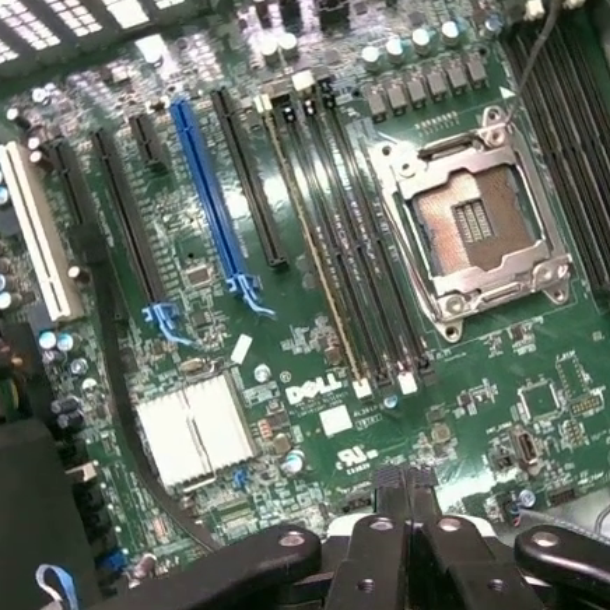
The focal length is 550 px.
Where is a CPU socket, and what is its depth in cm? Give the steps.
Position in the image: (473, 220)
Endpoints: (443, 140), (503, 302)
Span in pixels = sqrt((503 - 443)^2 + (302 - 140)^2) = 173 px
True span ≈ 8.4 cm
Depth = focal length * true span / span in pixels = 550 * 8.4 / 173 = 26.7 cm
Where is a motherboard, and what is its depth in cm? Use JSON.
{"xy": [372, 239], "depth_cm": 26.4}
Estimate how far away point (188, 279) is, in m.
0.267
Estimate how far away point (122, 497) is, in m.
0.263
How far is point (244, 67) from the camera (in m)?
0.272
